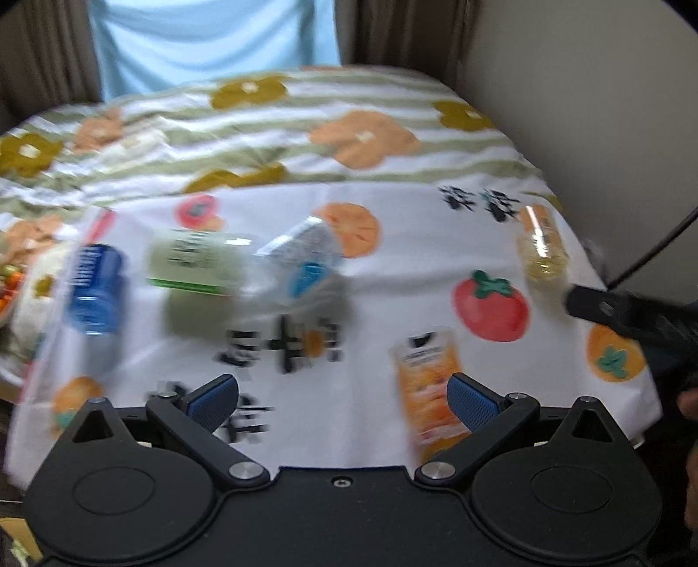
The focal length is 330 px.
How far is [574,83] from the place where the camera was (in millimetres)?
592

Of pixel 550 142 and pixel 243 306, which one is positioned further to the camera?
pixel 550 142

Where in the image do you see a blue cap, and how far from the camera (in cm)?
[307, 278], 28.8 cm

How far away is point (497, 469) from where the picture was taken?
0.057 m

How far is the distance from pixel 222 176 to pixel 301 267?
1.786ft

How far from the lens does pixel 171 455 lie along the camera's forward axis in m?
0.060

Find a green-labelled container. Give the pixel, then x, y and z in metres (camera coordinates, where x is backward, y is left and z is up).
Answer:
(196, 266), at (-0.274, 0.132, 0.033)

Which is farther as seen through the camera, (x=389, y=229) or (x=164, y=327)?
(x=389, y=229)

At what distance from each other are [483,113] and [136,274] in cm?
133.5

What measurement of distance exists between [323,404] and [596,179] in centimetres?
92.6

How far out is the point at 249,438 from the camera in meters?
0.253

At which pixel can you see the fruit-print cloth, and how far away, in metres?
(393, 297), 0.329 metres

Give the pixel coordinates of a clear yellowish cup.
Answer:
(543, 247)

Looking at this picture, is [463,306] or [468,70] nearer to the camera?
[463,306]

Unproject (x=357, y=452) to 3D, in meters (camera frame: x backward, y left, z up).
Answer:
(-0.252, -0.013, -0.126)

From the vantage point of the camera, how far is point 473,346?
0.306 m

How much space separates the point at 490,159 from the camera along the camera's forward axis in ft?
2.286

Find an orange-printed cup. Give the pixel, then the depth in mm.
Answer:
[430,388], 233 mm

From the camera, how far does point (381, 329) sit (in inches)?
12.24

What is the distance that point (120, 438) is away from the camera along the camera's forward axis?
63 mm

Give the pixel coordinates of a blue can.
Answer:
(96,288)

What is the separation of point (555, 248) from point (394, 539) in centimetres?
37.4

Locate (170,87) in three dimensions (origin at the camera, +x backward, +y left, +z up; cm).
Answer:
(-111.3, 80.1, 100.6)
